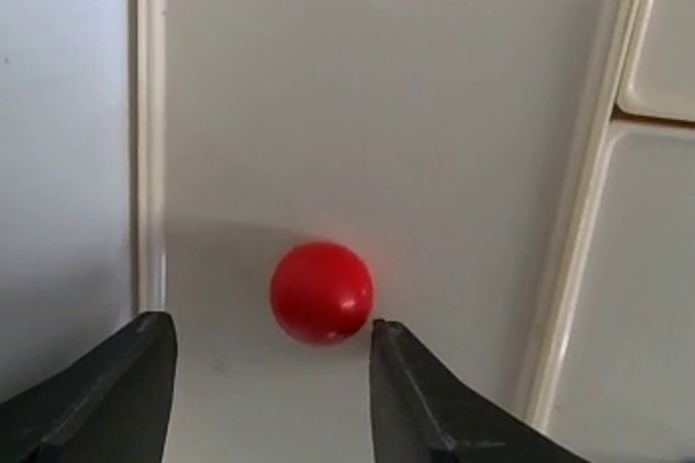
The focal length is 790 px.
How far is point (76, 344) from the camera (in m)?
0.139
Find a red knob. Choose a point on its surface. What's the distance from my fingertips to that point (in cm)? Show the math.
Where the fingertips would meet: pixel (263, 334), depth ≈ 14.9 cm
Red knob: pixel (320, 292), depth ≈ 14.3 cm
Forward = object depth - fingertip depth = 14.3 - 14.9 = -0.6 cm
Right of the fingertips ≈ 1.1 cm
Down from the fingertips ≈ -0.8 cm
Straight-line distance = √(forward² + right² + down²) = √((-0.6)² + 1.1² + (-0.8)²) = 1.5 cm
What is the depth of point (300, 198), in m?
0.148
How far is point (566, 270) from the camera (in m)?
0.142
